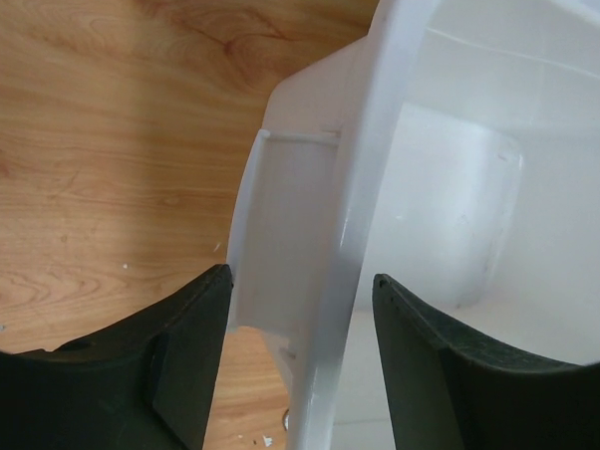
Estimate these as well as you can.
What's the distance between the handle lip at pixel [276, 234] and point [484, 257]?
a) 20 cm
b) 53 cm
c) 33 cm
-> c)
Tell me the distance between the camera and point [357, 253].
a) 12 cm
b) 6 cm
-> a)
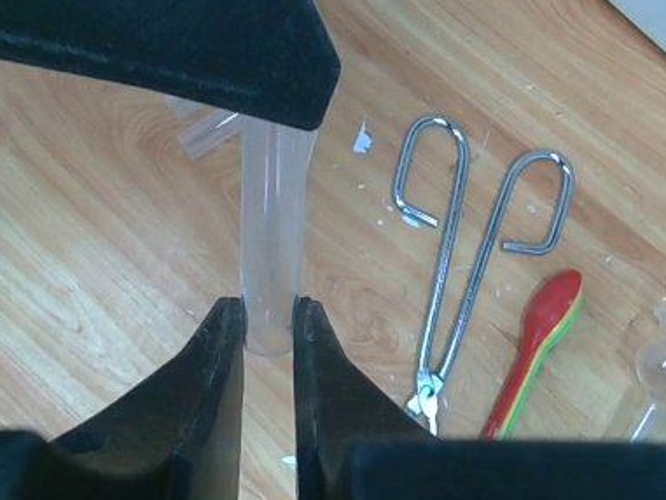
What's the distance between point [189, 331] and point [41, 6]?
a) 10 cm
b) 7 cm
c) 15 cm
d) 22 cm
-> d)
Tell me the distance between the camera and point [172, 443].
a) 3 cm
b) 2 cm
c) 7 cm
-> c)
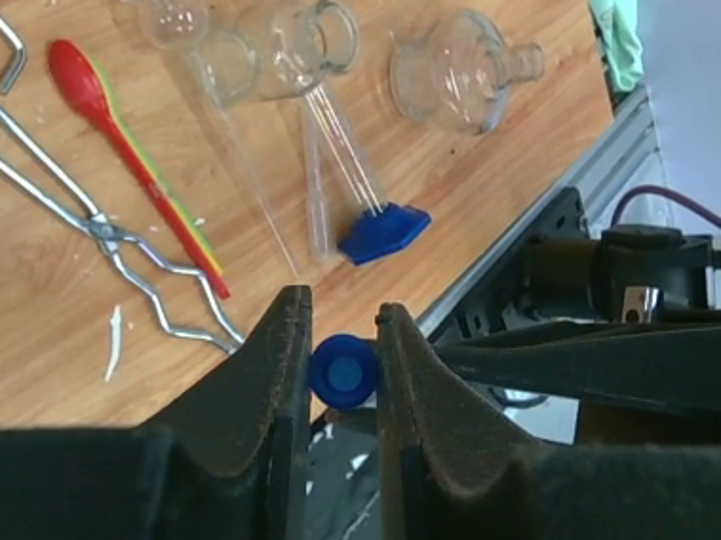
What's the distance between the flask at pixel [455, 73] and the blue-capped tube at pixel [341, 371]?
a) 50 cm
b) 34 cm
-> b)
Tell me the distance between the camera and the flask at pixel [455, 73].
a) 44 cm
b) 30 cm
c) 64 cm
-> a)
